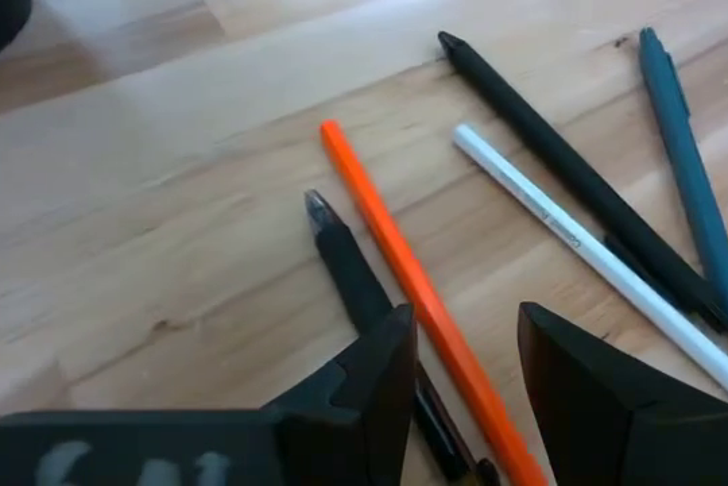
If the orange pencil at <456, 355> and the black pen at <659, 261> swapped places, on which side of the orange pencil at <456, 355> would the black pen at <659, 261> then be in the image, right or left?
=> left
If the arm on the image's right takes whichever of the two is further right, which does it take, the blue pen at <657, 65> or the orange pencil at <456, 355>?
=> the blue pen
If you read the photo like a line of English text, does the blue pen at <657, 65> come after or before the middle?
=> after
